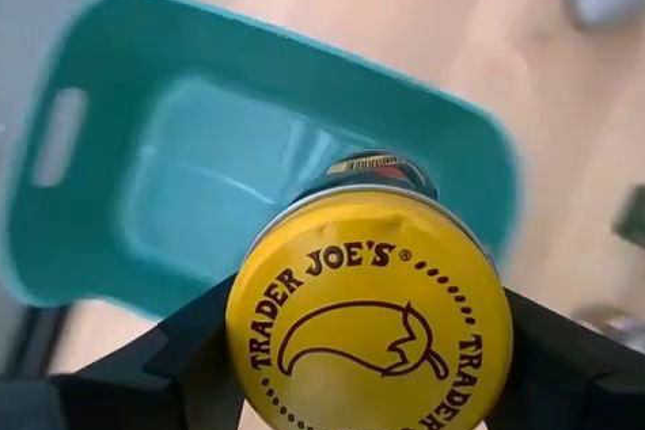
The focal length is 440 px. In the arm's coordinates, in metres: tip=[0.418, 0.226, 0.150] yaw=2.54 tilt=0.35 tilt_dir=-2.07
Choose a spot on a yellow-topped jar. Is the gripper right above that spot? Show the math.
Yellow-topped jar: pixel (367, 323)
Spot straight below the gripper: (353, 296)
Offset right in the image ~ 0.001 m
Offset up in the image ~ 0.003 m
Image right, in the arm's axes = (cos(yaw), sin(yaw)) = (cos(2.54), sin(2.54)) = (-0.824, 0.566)
Image up, in the arm's axes = (-sin(yaw), cos(yaw)) = (-0.566, -0.824)
Move = offset right * image right + offset up * image up = 0.001 * (-0.824, 0.566) + 0.003 * (-0.566, -0.824) = (-0.003, -0.002) m
Target = tip + move = (0.418, 0.226) + (-0.003, -0.002) = (0.415, 0.224) m
Distance to move = sqrt((-0.003)**2 + (-0.002)**2) = 0.004 m
Lined up (within 0.02 m)? 0.004 < 0.02, so yes
